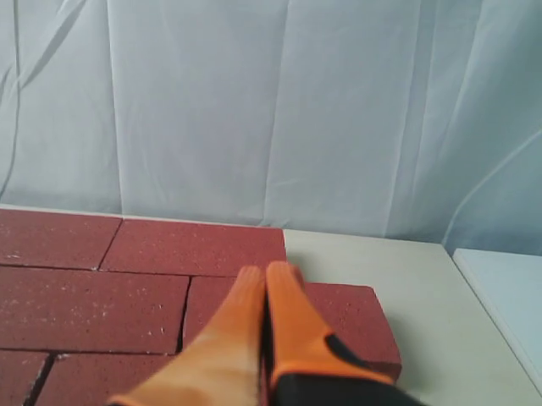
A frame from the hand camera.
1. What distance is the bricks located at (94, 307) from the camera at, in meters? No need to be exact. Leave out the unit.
0.46
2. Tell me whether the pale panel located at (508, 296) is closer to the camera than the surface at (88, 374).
nope
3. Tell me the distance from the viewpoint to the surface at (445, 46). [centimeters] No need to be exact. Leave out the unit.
59
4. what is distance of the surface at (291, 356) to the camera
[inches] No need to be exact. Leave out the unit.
3
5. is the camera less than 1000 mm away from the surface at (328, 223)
yep
